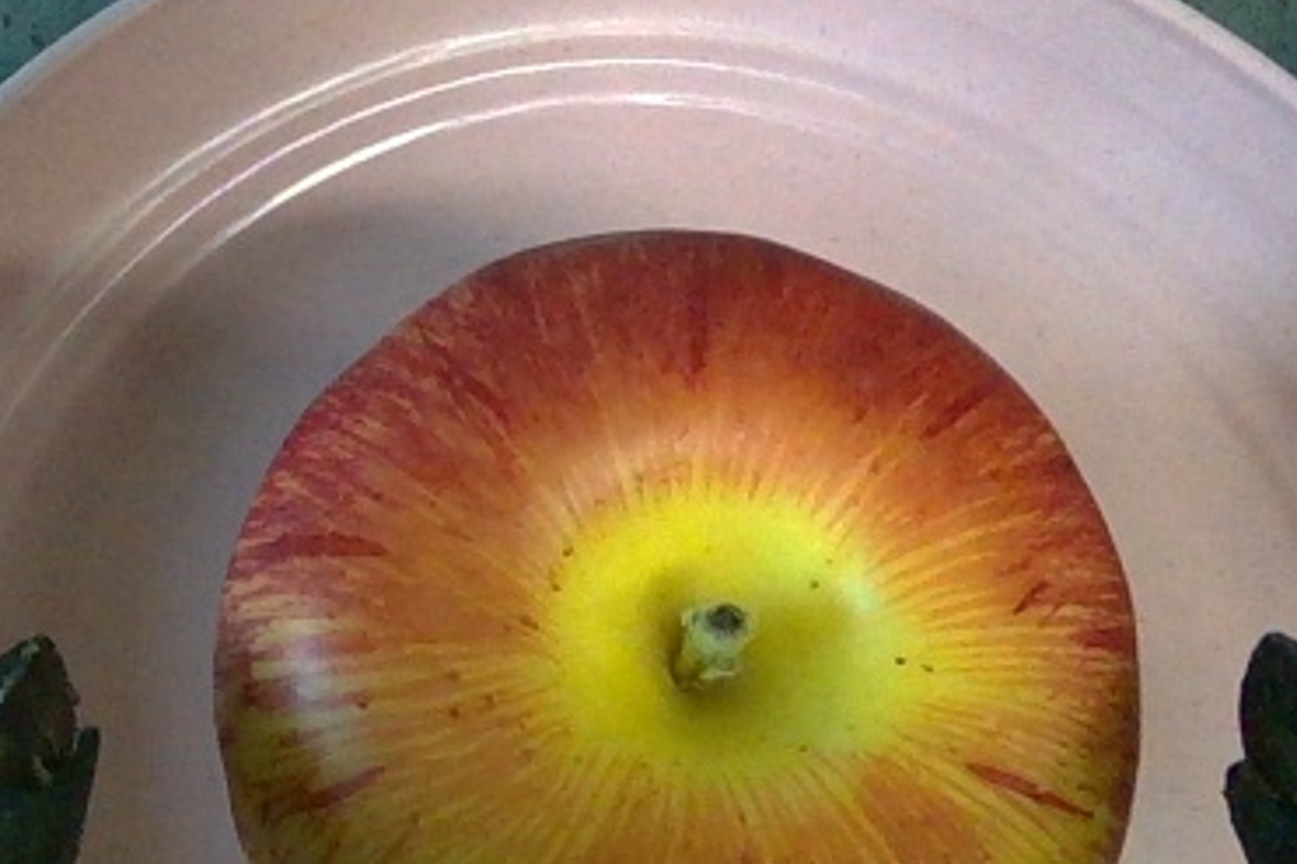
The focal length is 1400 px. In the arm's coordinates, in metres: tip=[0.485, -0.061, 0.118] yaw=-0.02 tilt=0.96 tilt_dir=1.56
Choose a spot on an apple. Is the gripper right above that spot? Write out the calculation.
Apple: pixel (672, 673)
Spot straight below the gripper: (627, 656)
Gap right in the picture ≈ 0.002 m
Gap up in the picture ≈ -0.003 m
Picture right, in the arm's axes = (cos(yaw), sin(yaw)) = (cos(-0.02), sin(-0.02)) = (1.000, -0.020)
Picture up, in the arm's axes = (-sin(yaw), cos(yaw)) = (0.020, 1.000)
Move = gap right × picture right + gap up × picture up = 0.002 × (1.000, -0.020) + (-0.003) × (0.020, 1.000) = (0.002, -0.003) m
Target = tip + move = (0.485, -0.061) + (0.002, -0.003) = (0.487, -0.064) m
Distance to move = √(0.002² + (-0.003)²) = 0.004 m
Lined up (within 0.02 m)? 0.004 < 0.02, so yes
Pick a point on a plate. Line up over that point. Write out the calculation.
Plate: pixel (29, 397)
Spot straight below the gripper: (627, 656)
Gap right in the picture ≈ -0.065 m
Gap up in the picture ≈ 0.041 m
Picture right, in the arm's axes = (cos(yaw), sin(yaw)) = (cos(-0.02), sin(-0.02)) = (1.000, -0.020)
Picture up, in the arm's axes = (-sin(yaw), cos(yaw)) = (0.020, 1.000)
Move = gap right × picture right + gap up × picture up = -0.065 × (1.000, -0.020) + 0.041 × (0.020, 1.000) = (-0.064, 0.042) m
Target = tip + move = (0.485, -0.061) + (-0.064, 0.042) = (0.421, -0.019) m
Distance to move = √((-0.064)² + 0.042²) = 0.077 m
Already lined up (within 0.02 m)? 0.077 ≥ 0.02, so no
